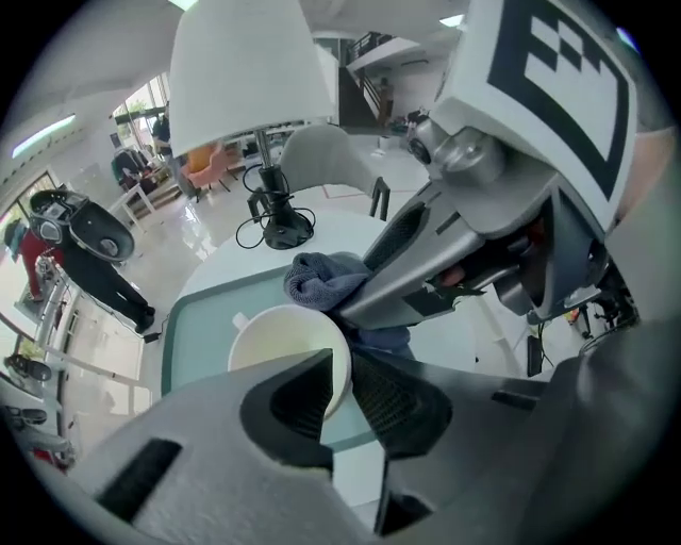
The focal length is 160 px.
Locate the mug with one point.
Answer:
(280,344)

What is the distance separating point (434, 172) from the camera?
0.253 ft

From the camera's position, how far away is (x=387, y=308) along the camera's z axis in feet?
0.26

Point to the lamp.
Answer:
(250, 76)

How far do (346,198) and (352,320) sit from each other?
1.77m

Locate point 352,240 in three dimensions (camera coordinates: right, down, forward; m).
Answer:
(0.022, -0.058, 0.293)

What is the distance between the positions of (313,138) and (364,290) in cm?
74.0

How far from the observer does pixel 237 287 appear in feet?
0.77

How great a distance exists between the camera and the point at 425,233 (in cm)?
6.7

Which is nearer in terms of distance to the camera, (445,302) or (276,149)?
(445,302)

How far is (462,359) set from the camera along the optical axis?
0.16 m

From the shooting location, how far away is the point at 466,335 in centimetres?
17.8

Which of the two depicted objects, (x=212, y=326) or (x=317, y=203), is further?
(x=317, y=203)

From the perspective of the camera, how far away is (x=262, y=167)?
20.3 cm

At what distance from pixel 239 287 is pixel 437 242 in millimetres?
270

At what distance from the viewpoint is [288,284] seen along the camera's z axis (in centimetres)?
9.5

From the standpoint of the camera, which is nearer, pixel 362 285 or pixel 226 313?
pixel 362 285

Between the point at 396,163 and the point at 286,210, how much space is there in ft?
10.08

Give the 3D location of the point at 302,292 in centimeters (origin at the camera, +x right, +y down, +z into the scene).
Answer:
(-2.2, 1.2, 9.3)
